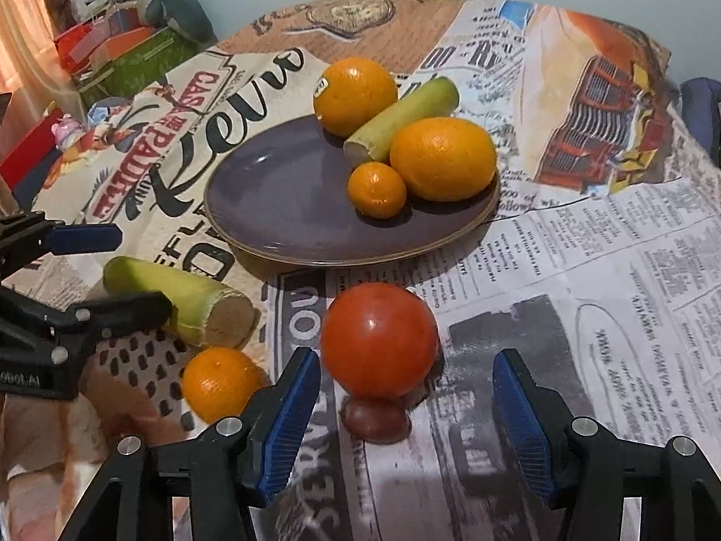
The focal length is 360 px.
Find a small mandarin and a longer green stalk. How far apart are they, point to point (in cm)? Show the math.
Small mandarin: pixel (377, 189), depth ≈ 19.2 cm
Longer green stalk: pixel (182, 300), depth ≈ 15.1 cm
Gap across the image ≈ 11.0 cm
Depth gap = 19.2 - 15.1 = 4.1 cm
Distance = √(gap across the image² + depth gap²) = √(11.0² + 4.1²) = 11.7 cm
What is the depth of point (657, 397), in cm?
13.5
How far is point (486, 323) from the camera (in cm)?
17.1
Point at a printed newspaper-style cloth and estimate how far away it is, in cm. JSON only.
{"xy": [618, 291], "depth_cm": 17.0}
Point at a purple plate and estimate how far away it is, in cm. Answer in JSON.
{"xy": [275, 198], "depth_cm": 22.7}
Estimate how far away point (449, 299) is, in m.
0.182
